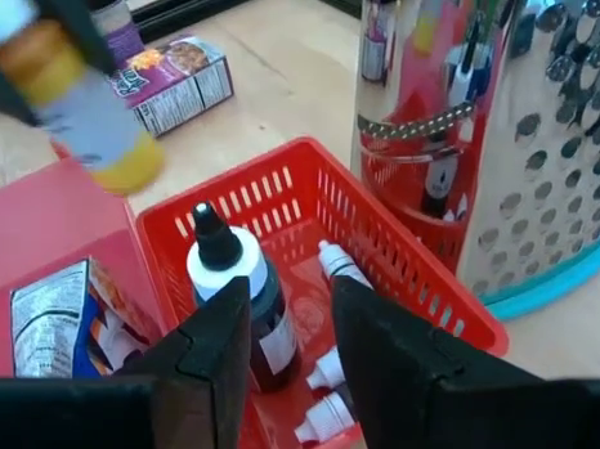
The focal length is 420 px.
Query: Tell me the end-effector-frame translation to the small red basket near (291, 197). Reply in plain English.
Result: Shift 1.6 cm right, 2.1 cm down and 14.6 cm forward.
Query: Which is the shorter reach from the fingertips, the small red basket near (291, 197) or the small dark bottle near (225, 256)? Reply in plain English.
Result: Should be the small dark bottle.
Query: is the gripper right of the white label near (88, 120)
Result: yep
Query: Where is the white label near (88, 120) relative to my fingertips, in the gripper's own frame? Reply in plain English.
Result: Using the gripper's own axes, the move from the fingertips to the white label near (88, 120) is 7.4 cm left, 3.5 cm up and 7.2 cm forward.
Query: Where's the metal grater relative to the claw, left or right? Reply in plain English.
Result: Hmm, right.
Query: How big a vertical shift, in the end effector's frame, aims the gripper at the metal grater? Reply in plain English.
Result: You need 4.5 cm up.
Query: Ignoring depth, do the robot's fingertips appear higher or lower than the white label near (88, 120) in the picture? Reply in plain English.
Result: The robot's fingertips are lower in the picture.
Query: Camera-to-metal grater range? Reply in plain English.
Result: 12.9 cm or so.
